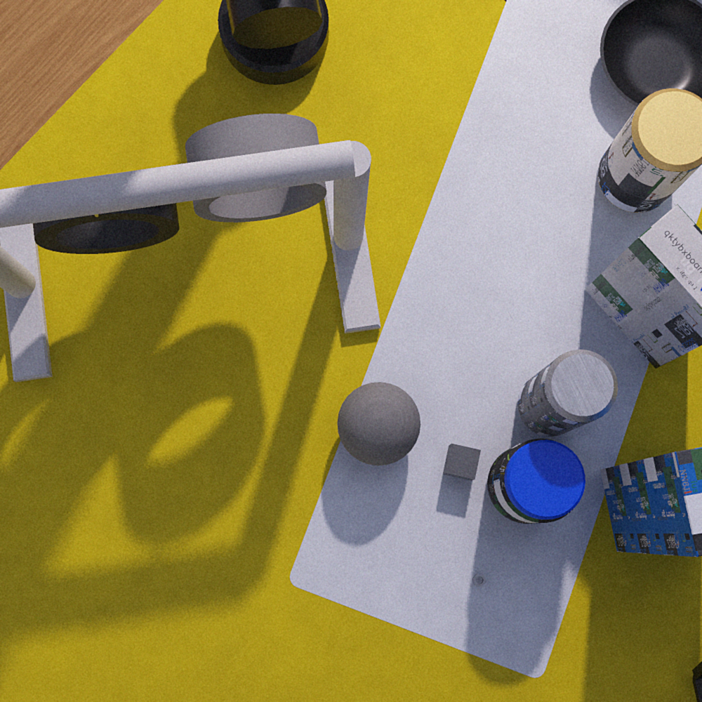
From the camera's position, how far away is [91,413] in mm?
955

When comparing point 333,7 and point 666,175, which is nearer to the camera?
point 666,175

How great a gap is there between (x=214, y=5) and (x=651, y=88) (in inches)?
15.30

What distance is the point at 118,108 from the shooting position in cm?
99.7

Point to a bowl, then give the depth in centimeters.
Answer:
[653, 48], 100.8 centimeters

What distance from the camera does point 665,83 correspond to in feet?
3.291

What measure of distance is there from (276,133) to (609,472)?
0.380 meters

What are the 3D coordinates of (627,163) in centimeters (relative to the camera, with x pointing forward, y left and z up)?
(90.5, -21.7, 14.7)

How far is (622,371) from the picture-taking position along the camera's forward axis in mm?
967

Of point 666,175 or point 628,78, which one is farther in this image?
point 628,78

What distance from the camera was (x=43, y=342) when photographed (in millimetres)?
952

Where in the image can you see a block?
[461, 462]

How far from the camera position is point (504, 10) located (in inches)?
39.99

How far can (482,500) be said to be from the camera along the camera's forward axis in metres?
0.949

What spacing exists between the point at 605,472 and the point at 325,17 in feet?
1.462

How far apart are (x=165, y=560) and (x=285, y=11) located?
445 mm

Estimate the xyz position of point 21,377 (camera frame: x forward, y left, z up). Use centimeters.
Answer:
(94.7, 27.1, -2.2)

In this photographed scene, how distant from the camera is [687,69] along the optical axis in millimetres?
1005

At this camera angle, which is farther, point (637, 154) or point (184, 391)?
point (184, 391)
